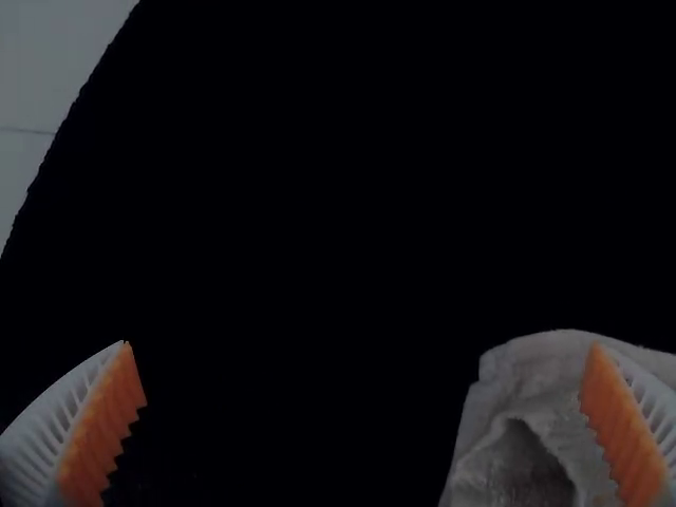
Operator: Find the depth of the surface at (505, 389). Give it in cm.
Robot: 23.8 centimeters
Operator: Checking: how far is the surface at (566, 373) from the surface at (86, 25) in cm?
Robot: 38.0 centimeters
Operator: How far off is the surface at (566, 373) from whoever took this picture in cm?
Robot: 23.3 centimeters
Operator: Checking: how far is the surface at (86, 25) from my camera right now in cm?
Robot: 34.1 centimeters
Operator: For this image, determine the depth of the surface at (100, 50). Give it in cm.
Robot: 32.9 centimeters
